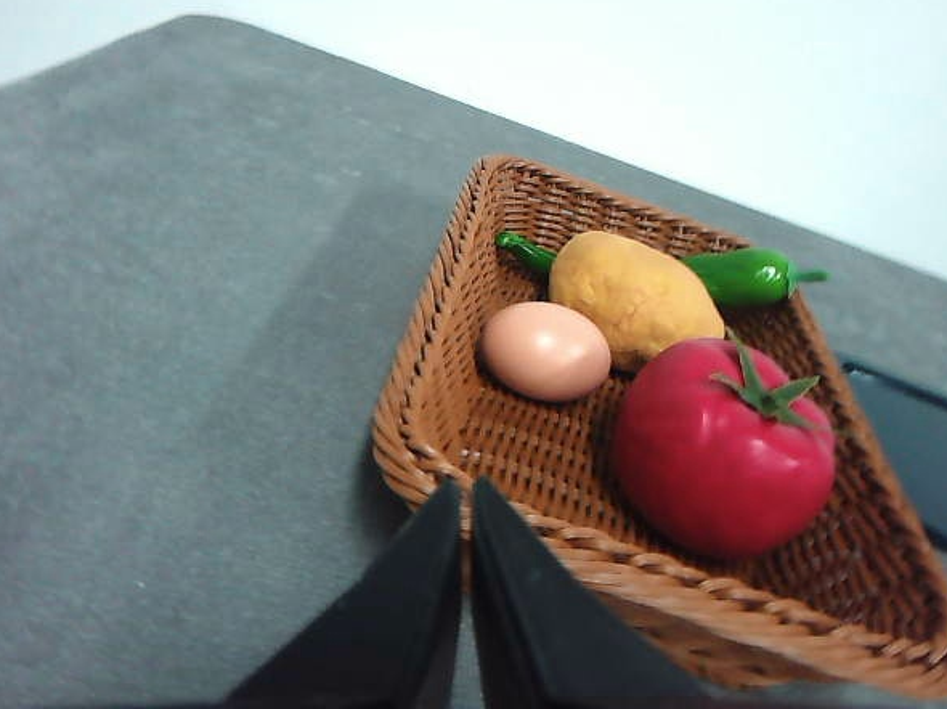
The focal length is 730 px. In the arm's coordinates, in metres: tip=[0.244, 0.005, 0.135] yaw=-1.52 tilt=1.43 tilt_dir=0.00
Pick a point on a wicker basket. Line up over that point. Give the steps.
Wicker basket: at (455, 422)
Going straight down, the gripper lands: below the image
Offset right in the image ≈ 0.025 m
Offset up in the image ≈ 0.145 m
Image right, in the arm's axes = (cos(yaw), sin(yaw)) = (cos(-1.52), sin(-1.52)) = (0.051, -0.999)
Image up, in the arm's axes = (-sin(yaw), cos(yaw)) = (0.999, 0.051)
Move = offset right × image right + offset up × image up = 0.025 × (0.051, -0.999) + 0.145 × (0.999, 0.051) = (0.146, -0.018) m
Target = tip + move = (0.244, 0.005) + (0.146, -0.018) = (0.390, -0.013) m
Distance to move = √(0.146² + (-0.018)²) = 0.147 m
Already lined up (within 0.02 m)? 0.147 ≥ 0.02, so no
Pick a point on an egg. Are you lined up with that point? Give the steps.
Egg: at (546, 350)
Going straight down, the gripper lands: below the image
Offset right in the image ≈ 0.057 m
Offset up in the image ≈ 0.174 m
Image right, in the arm's axes = (cos(yaw), sin(yaw)) = (cos(-1.52), sin(-1.52)) = (0.051, -0.999)
Image up, in the arm's axes = (-sin(yaw), cos(yaw)) = (0.999, 0.051)
Move = offset right × image right + offset up × image up = 0.057 × (0.051, -0.999) + 0.174 × (0.999, 0.051) = (0.177, -0.048) m
Target = tip + move = (0.244, 0.005) + (0.177, -0.048) = (0.421, -0.043) m
Distance to move = √(0.177² + (-0.048)²) = 0.183 m
Lined up (within 0.02 m)? 0.183 ≥ 0.02, so no
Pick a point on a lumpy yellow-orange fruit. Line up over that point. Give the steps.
Lumpy yellow-orange fruit: at (634, 294)
Going straight down, the gripper lands: below the image
Offset right in the image ≈ 0.097 m
Offset up in the image ≈ 0.213 m
Image right, in the arm's axes = (cos(yaw), sin(yaw)) = (cos(-1.52), sin(-1.52)) = (0.051, -0.999)
Image up, in the arm's axes = (-sin(yaw), cos(yaw)) = (0.999, 0.051)
Move = offset right × image right + offset up × image up = 0.097 × (0.051, -0.999) + 0.213 × (0.999, 0.051) = (0.218, -0.086) m
Target = tip + move = (0.244, 0.005) + (0.218, -0.086) = (0.462, -0.081) m
Distance to move = √(0.218² + (-0.086)²) = 0.234 m
Already lined up (within 0.02 m)? 0.234 ≥ 0.02, so no
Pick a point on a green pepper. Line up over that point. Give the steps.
Green pepper: at (751, 276)
Going straight down, the gripper lands: below the image
Offset right in the image ≈ 0.173 m
Offset up in the image ≈ 0.264 m
Image right, in the arm's axes = (cos(yaw), sin(yaw)) = (cos(-1.52), sin(-1.52)) = (0.051, -0.999)
Image up, in the arm's axes = (-sin(yaw), cos(yaw)) = (0.999, 0.051)
Move = offset right × image right + offset up × image up = 0.173 × (0.051, -0.999) + 0.264 × (0.999, 0.051) = (0.273, -0.159) m
Target = tip + move = (0.244, 0.005) + (0.273, -0.159) = (0.517, -0.154) m
Distance to move = √(0.273² + (-0.159)²) = 0.316 m
Already lined up (within 0.02 m)? 0.316 ≥ 0.02, so no
